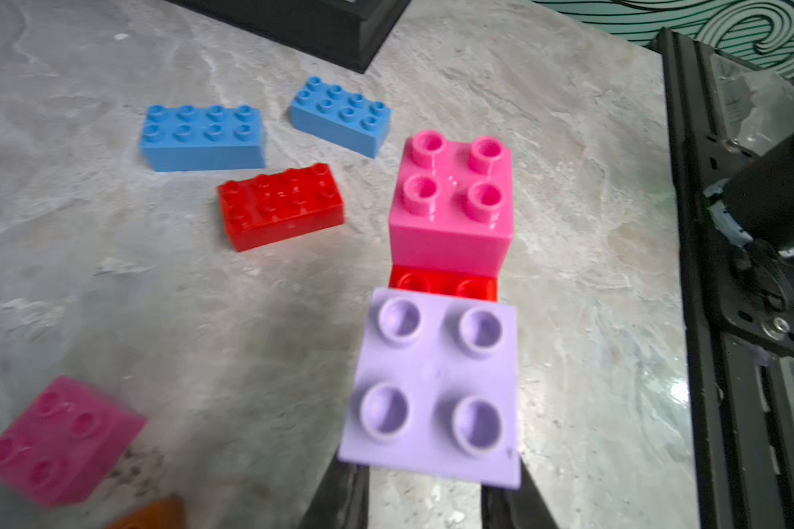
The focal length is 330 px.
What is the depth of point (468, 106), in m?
0.286
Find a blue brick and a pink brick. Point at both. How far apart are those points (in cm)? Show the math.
Blue brick: pixel (192, 139), depth ≈ 19.5 cm
Pink brick: pixel (462, 177), depth ≈ 7.9 cm
Offset in the image plane ≈ 15.1 cm
Depth offset = 19.5 − 7.9 = 11.6 cm
Straight-line distance = √(offset in the image plane² + depth offset²) = √(15.1² + 11.6²) = 19.0 cm
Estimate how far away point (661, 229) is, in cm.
25.7
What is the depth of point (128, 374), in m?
0.150
